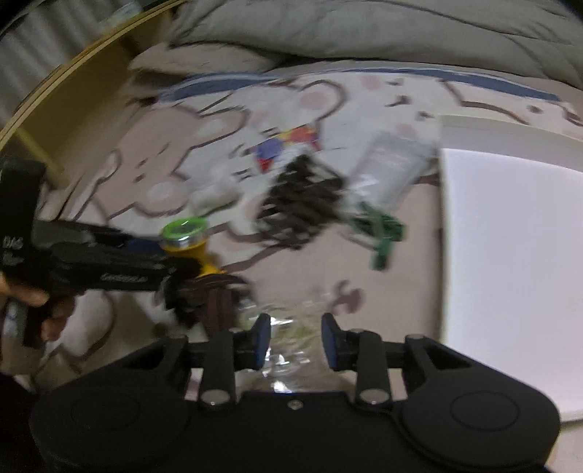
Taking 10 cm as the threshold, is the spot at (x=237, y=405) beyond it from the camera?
Nope.
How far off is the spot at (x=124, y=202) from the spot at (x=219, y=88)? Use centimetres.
Around 34.7 cm, point to point.
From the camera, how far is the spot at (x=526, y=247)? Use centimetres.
I'd estimate 20.5 cm.
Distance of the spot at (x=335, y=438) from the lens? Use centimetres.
Around 4.4 cm.
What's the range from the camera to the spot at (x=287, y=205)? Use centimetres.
26.8 cm, roughly.
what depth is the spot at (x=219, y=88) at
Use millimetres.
The depth is 541 mm.
